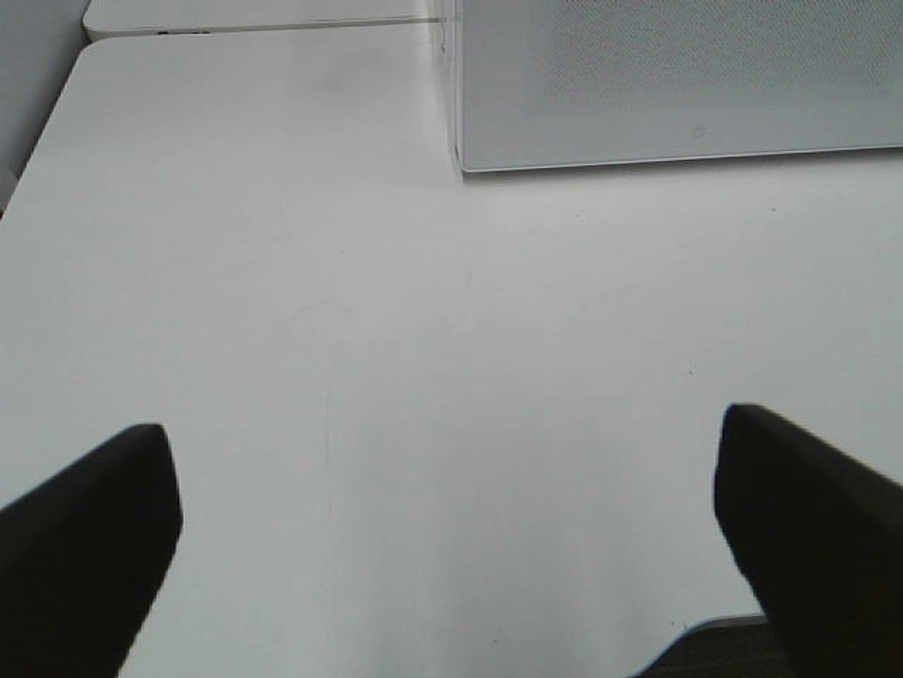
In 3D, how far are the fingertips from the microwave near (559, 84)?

Close to 15.1 in.

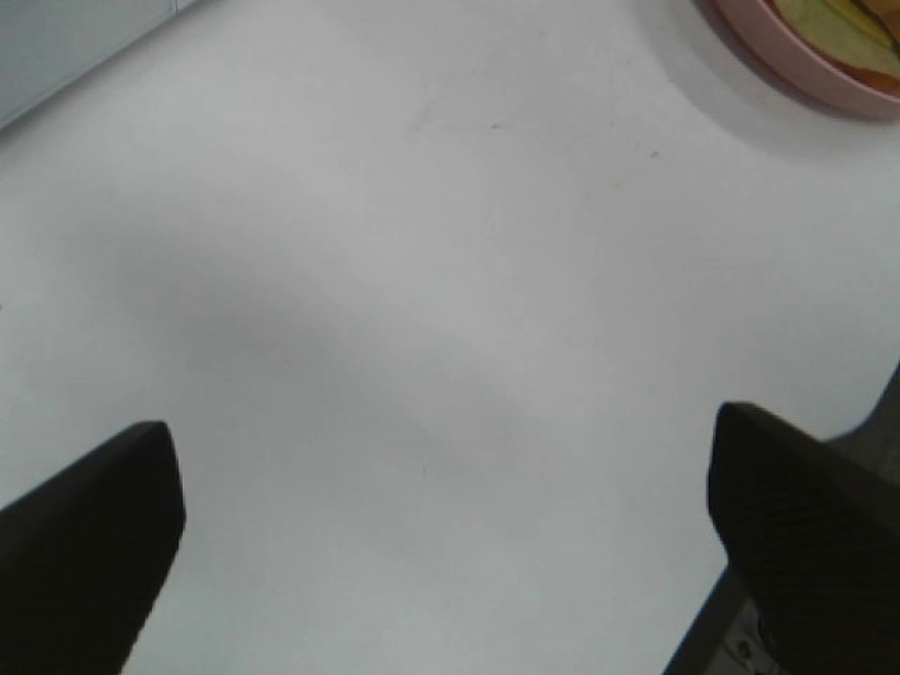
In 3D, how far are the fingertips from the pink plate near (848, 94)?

Close to 12.7 in.

